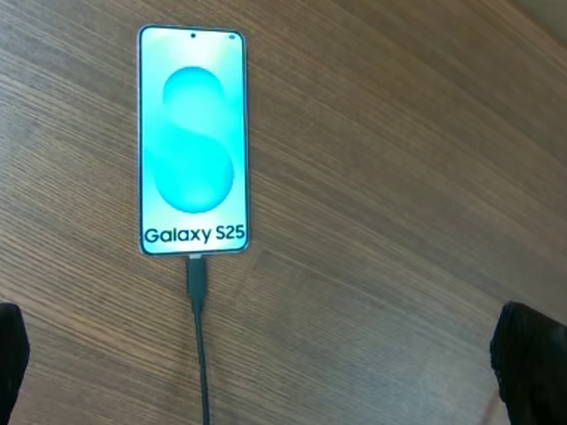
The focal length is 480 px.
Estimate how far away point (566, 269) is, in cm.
41.1
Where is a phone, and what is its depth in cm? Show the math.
Pixel: (192, 58)
Edge pixels: (193, 28), (193, 253)
Size in pixels = 253 − 28 = 225 px
Real size ≈ 14.8 cm
Distance from the camera = focal length × real size ÷ size in pixels = 480 × 14.8 ÷ 225 = 31.6 cm
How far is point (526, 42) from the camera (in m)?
0.416
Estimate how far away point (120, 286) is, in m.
0.301
